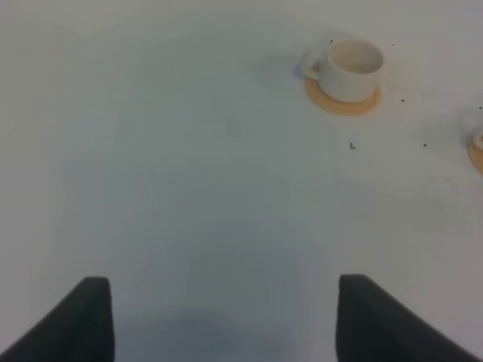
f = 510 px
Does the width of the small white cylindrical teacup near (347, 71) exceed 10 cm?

No.

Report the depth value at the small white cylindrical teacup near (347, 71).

46.3 cm.

